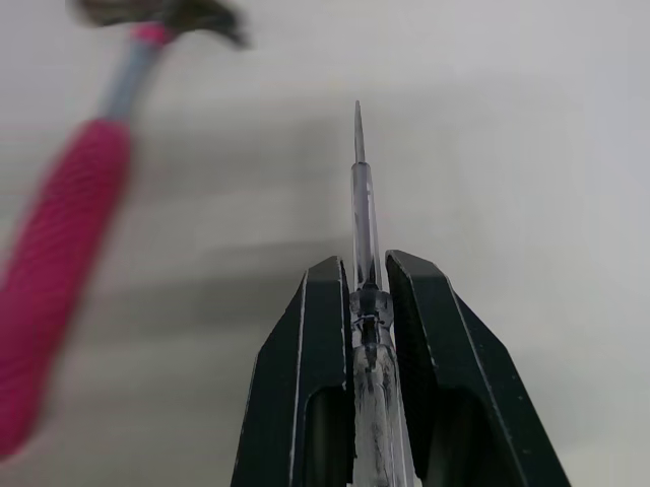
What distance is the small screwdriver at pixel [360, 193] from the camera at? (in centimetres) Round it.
12 cm.

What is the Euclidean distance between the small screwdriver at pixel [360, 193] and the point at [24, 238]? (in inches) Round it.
4 in.

